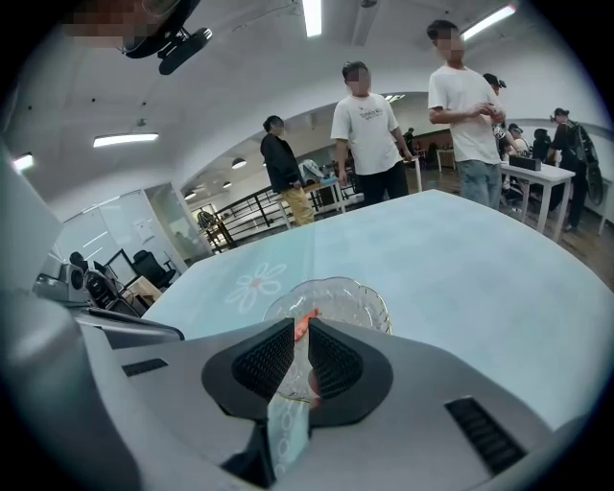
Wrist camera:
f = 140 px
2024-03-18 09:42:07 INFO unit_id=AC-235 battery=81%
Query: Say how much deeper point [385, 259] sits than the point near [362, 300]. Report lengths in centimetres.
Result: 7 centimetres
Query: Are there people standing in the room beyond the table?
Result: Yes, several people are standing in the room beyond the table.
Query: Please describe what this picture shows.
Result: The picture shows a wide-angle view of a gripper with black fingertips over a clear, scalloped dish on a pale blue table, with several people standing in a bright indoor workspace behind it.
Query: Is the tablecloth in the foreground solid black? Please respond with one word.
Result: No
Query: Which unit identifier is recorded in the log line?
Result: The unit identifier is AC-235.
